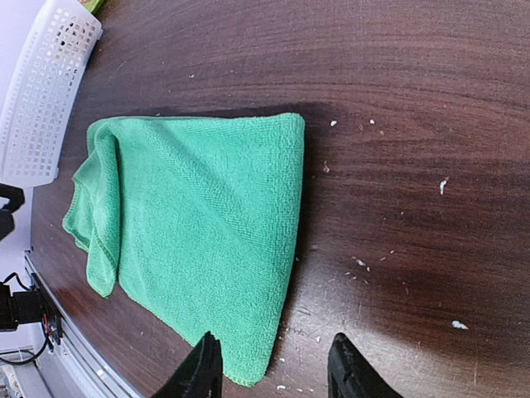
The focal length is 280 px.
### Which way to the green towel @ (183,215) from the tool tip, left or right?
Left.

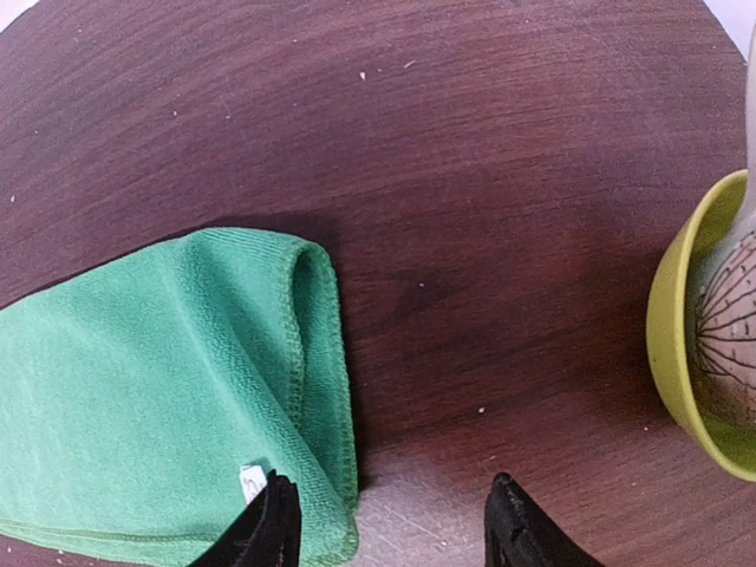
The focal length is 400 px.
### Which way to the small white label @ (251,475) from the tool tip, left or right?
Left.

